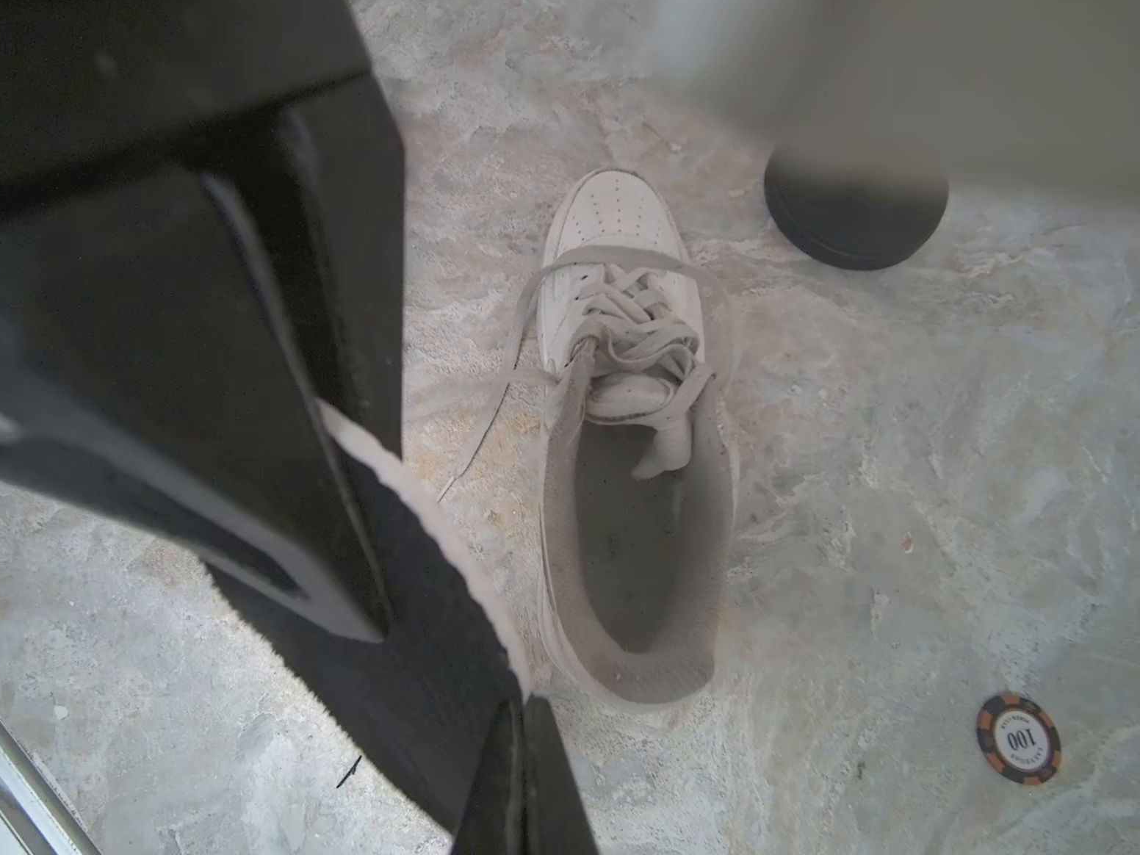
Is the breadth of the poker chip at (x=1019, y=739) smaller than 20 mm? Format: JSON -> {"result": false}
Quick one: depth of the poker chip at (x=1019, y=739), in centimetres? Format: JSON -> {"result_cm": 26}
